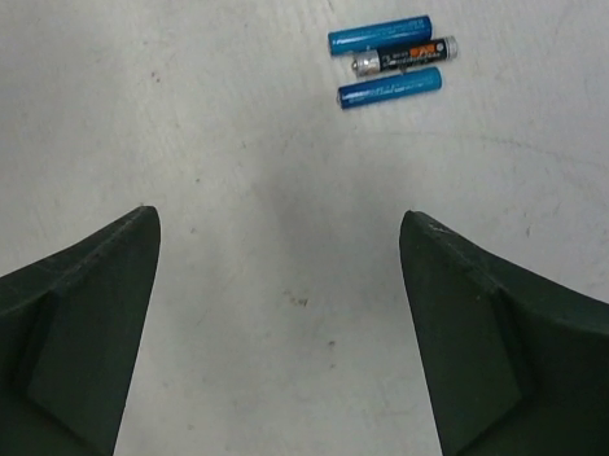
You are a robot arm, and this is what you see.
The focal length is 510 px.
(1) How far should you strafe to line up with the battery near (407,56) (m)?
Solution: 0.053 meters right or so.
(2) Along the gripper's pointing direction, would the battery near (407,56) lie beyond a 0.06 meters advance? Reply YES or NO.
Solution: YES
